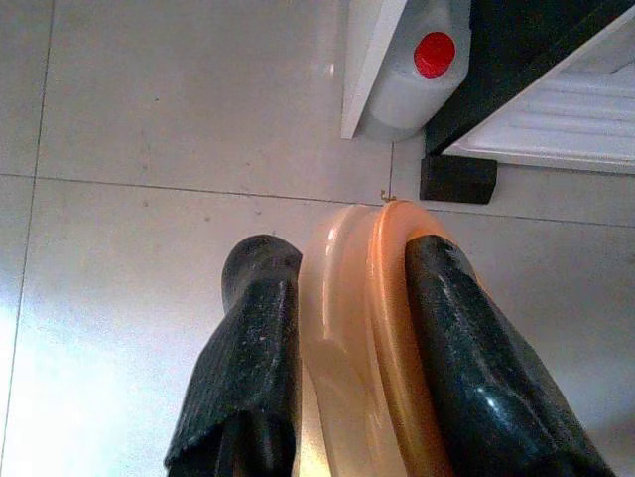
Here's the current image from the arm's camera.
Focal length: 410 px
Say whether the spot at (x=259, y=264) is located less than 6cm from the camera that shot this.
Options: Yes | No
No
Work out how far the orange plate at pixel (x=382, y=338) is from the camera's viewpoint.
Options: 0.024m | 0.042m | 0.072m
0.072m
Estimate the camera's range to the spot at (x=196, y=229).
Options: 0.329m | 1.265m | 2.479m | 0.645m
0.645m
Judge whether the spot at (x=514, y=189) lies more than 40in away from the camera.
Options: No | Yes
No
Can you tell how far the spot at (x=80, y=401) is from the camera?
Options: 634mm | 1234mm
634mm
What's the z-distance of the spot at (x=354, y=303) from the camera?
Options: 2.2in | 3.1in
3.1in
